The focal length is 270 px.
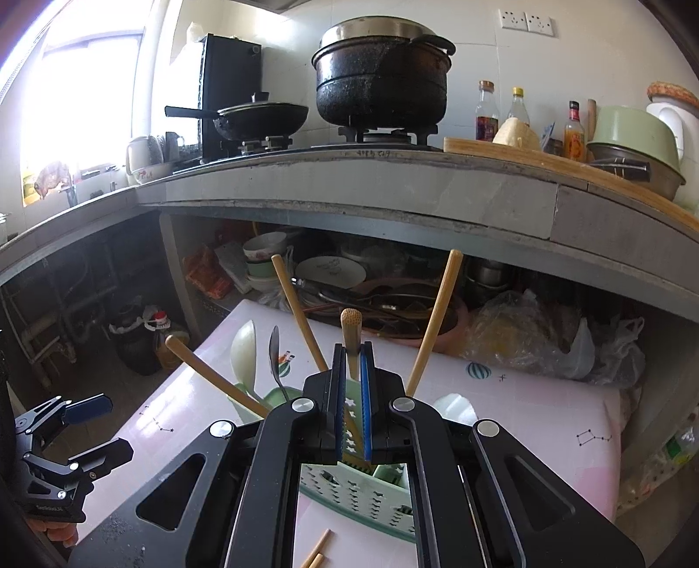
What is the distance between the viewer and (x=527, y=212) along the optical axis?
0.210 metres

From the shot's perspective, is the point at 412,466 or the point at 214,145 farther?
the point at 214,145

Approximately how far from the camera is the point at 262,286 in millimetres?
793

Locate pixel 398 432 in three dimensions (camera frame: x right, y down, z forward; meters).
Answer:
(0.012, 0.044, 0.072)

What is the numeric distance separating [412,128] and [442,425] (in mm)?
537

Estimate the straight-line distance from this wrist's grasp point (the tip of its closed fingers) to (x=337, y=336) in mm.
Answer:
328

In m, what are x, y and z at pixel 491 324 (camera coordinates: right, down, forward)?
(0.232, 0.065, 0.421)

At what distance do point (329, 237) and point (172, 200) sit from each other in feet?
2.160

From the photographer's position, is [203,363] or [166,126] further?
[166,126]

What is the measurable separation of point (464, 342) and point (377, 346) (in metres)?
0.159

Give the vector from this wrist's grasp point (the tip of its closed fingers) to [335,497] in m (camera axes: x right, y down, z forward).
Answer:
(-0.020, 0.146, 0.051)

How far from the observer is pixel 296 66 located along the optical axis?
0.795 m

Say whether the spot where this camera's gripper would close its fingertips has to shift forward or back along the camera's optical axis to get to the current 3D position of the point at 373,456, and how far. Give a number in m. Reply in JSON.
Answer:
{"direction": "back", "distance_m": 0.063}

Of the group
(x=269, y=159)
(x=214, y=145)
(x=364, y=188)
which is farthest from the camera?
(x=214, y=145)

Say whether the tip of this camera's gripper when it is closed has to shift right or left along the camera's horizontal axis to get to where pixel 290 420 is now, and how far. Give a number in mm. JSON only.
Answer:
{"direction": "left", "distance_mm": 21}

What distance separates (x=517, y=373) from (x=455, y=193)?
11.71 inches

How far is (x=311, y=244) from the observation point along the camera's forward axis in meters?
0.998

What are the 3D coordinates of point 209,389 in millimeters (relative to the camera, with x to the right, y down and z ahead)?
(-220, 151, 334)

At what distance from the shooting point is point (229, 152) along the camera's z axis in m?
0.630

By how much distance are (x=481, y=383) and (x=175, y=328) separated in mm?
949

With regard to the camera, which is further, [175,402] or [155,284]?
[155,284]

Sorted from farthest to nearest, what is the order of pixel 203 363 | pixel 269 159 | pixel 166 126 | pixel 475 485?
pixel 166 126
pixel 269 159
pixel 203 363
pixel 475 485

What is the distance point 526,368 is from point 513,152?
0.332 meters

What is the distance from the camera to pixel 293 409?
0.075 metres

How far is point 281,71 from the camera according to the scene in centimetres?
83.5

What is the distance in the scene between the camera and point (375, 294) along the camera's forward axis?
658 mm

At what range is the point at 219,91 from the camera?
743 mm
